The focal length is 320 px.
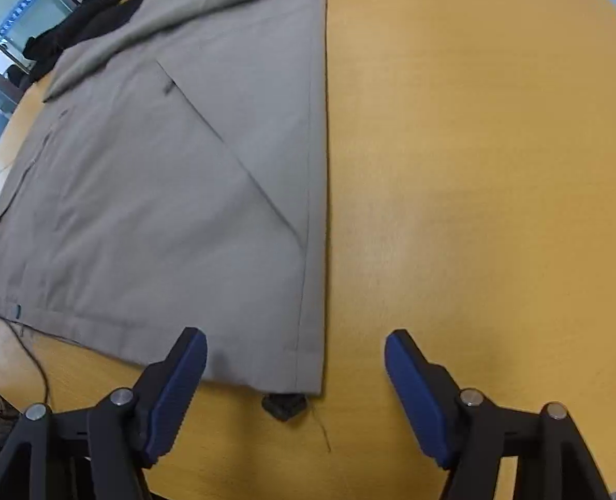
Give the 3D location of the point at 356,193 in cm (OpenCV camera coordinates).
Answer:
(2.6, -3.1, 16.8)

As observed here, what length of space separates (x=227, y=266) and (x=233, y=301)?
0.02 meters

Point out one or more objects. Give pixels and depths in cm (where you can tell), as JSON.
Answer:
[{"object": "dark garment", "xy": [63, 30]}, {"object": "jacket", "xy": [177, 181], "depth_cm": 20.3}]

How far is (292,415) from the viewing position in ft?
0.43

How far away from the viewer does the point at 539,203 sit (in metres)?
0.14

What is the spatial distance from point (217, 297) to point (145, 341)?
56 mm

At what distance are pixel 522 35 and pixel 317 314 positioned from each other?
0.946 feet

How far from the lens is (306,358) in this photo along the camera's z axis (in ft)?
0.46

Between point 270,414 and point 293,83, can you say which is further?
point 293,83

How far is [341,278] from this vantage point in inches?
6.04

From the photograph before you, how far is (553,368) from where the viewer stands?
0.358 ft

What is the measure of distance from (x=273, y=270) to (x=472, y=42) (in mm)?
235

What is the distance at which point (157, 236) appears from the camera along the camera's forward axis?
0.616 ft

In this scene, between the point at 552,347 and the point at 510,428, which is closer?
the point at 510,428

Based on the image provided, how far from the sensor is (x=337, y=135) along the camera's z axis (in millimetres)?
185

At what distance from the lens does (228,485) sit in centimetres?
12.8

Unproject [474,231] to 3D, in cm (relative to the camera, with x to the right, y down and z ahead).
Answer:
(8.4, -0.9, 14.4)

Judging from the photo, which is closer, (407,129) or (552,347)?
(552,347)
